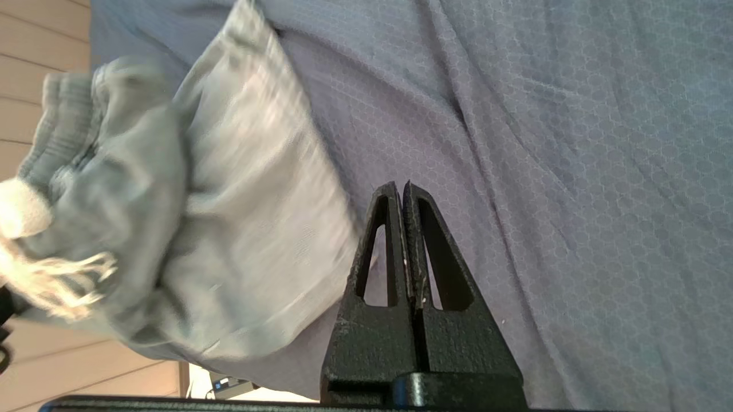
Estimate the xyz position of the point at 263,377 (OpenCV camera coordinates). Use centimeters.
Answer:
(-11.1, 17.8, 38.4)

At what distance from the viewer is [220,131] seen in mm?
334

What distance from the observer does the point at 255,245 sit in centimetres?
32.5

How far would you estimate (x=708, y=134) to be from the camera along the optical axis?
0.668ft

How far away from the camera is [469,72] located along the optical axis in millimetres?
255

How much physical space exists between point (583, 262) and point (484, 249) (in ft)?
0.20

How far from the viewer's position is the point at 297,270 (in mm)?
314

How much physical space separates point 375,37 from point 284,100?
95 millimetres

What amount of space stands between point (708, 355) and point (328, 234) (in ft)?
0.83

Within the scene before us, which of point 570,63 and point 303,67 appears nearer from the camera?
point 570,63

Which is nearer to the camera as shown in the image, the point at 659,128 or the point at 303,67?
the point at 659,128

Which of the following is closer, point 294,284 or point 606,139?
point 606,139

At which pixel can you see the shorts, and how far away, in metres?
[240,218], 0.325 metres

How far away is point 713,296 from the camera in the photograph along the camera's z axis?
20.7 centimetres

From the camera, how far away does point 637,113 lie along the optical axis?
0.22m

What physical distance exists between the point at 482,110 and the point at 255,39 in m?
0.22

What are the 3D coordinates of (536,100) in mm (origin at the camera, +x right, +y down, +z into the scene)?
(111, -71, 244)

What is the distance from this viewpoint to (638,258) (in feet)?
0.72
